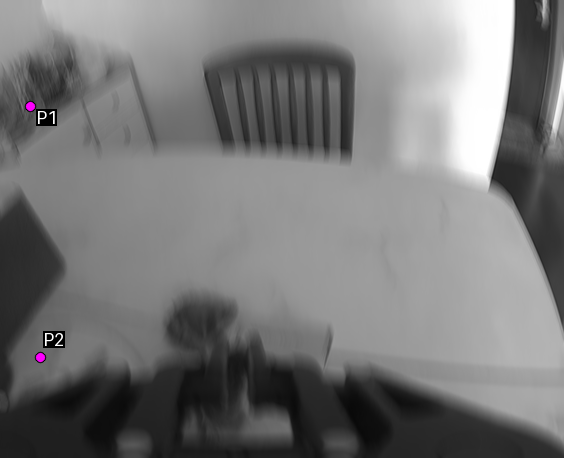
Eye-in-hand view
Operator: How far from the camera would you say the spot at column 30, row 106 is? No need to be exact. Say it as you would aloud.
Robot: eighty-nine centimetres
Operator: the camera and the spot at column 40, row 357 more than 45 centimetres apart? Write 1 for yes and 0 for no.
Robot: 0
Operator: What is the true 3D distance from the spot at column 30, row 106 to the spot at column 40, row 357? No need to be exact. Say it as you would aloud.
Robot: one hundred four centimetres
